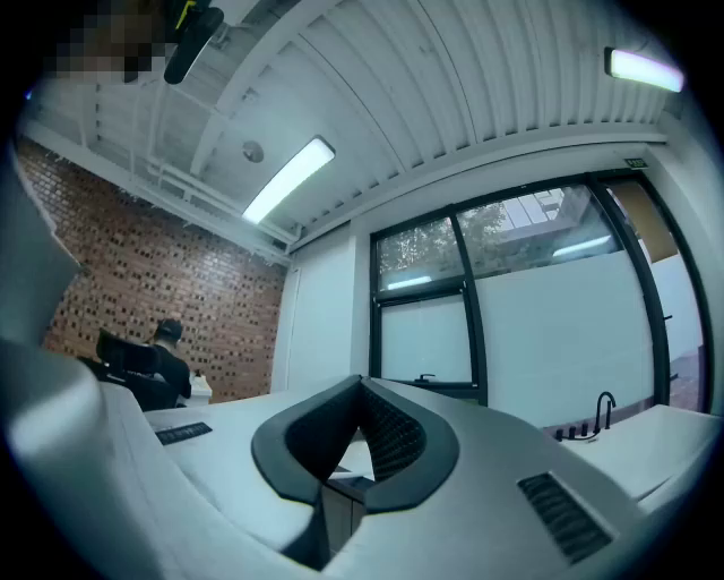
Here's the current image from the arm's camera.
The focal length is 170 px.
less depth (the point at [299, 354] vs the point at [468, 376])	The point at [468, 376].
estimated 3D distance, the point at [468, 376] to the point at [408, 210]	6.4 feet.
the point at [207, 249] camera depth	6.3 feet.
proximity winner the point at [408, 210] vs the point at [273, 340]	The point at [408, 210].
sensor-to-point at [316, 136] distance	3.3 feet.
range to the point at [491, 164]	4.3 feet.
